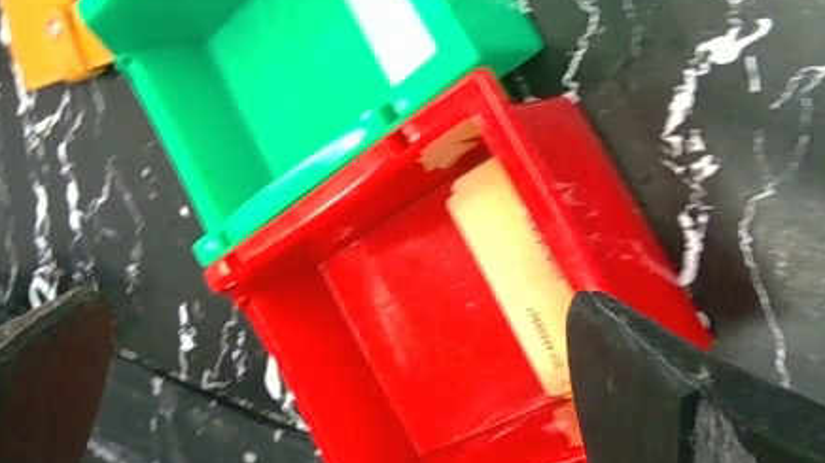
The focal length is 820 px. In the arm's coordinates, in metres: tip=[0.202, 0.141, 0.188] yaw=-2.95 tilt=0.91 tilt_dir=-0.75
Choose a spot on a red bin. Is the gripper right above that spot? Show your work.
Red bin: pixel (411, 276)
Going straight down, the gripper lands at: (561, 218)
Gap right in the picture ≈ -0.098 m
Gap up in the picture ≈ -0.048 m
Picture right, in the arm's axes = (cos(yaw), sin(yaw)) = (cos(-2.95), sin(-2.95)) = (-0.982, -0.190)
Picture up, in the arm's axes = (-sin(yaw), cos(yaw)) = (0.190, -0.982)
Move = gap right × picture right + gap up × picture up = -0.098 × (-0.982, -0.190) + (-0.048) × (0.190, -0.982) = (0.087, 0.066) m
New position = tip + move = (0.202, 0.141) + (0.087, 0.066) = (0.289, 0.207) m
Length of the move = √(0.087² + 0.066²) = 0.109 m
Lined up (within 0.02 m)? 0.109 ≥ 0.02, so no
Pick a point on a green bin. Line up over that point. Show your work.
Green bin: pixel (299, 0)
Going straight down, the gripper lands at: (561, 218)
Gap right in the picture ≈ -0.156 m
Gap up in the picture ≈ 0.069 m
Picture right, in the arm's axes = (cos(yaw), sin(yaw)) = (cos(-2.95), sin(-2.95)) = (-0.982, -0.190)
Picture up, in the arm's axes = (-sin(yaw), cos(yaw)) = (0.190, -0.982)
Move = gap right × picture right + gap up × picture up = -0.156 × (-0.982, -0.190) + 0.069 × (0.190, -0.982) = (0.166, -0.038) m
New position = tip + move = (0.202, 0.141) + (0.166, -0.038) = (0.368, 0.103) m
Length of the move = √(0.166² + (-0.038)²) = 0.170 m
Lined up already (within 0.02 m)? 0.170 ≥ 0.02, so no
